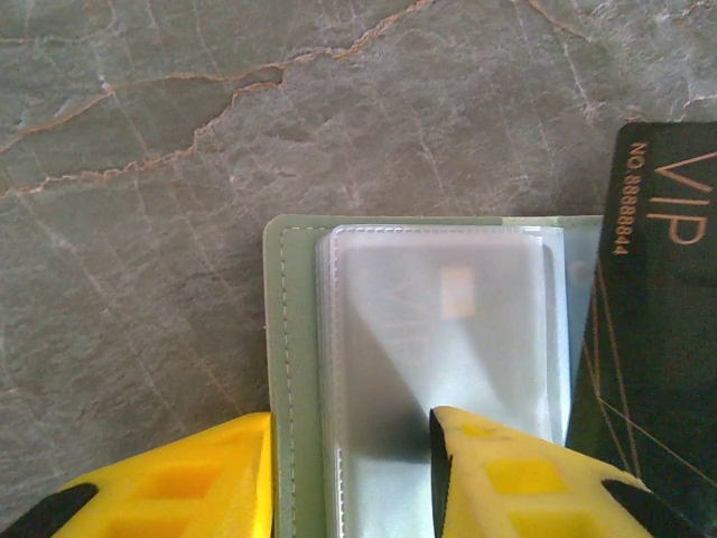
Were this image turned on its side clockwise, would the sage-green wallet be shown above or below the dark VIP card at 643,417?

above

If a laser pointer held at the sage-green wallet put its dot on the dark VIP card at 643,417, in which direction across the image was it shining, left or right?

right

